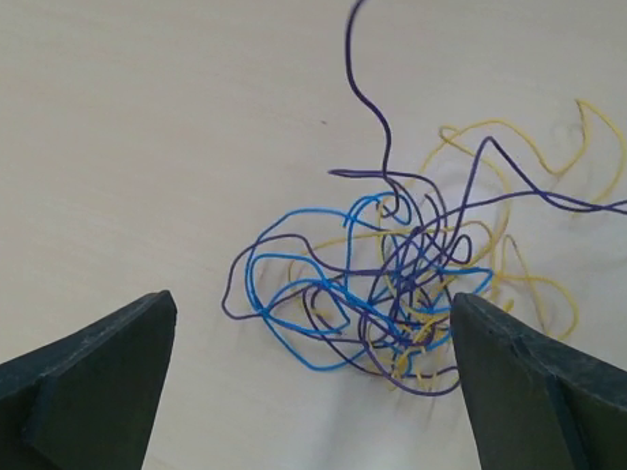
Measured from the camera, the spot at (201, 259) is 35.2 cm away.
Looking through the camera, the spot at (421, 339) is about 30.3 cm away.
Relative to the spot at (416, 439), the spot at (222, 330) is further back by 4.7 cm.
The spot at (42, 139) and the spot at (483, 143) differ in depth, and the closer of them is the spot at (483, 143).
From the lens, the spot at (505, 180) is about 32.8 cm away.
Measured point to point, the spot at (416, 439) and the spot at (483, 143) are 18.6 cm apart.
